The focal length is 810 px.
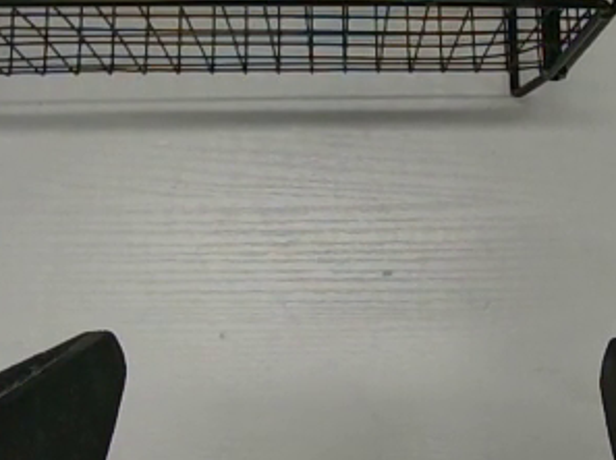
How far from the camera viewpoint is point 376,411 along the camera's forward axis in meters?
0.342

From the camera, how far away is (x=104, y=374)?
146 millimetres

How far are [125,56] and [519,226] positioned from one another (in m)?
0.186

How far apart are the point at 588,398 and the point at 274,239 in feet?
0.499

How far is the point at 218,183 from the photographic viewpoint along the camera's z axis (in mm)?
358

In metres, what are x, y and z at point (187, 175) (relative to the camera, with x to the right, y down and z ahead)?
(-0.051, -0.024, 0.359)

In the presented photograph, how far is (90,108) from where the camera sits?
0.365 metres

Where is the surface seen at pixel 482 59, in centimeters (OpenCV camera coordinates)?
(7.7, -7.5, 35.4)

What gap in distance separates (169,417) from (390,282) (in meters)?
0.110

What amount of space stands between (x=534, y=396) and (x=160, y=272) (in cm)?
16.9

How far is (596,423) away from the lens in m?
0.337

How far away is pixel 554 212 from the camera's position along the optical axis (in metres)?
0.349

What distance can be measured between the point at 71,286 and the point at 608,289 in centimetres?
23.2

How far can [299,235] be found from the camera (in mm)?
354

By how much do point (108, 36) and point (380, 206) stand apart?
13.9cm

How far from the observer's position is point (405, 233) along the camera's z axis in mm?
351

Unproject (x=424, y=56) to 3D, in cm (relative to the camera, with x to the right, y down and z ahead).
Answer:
(5.2, -7.7, 36.0)

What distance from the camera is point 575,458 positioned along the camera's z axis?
33.5 centimetres
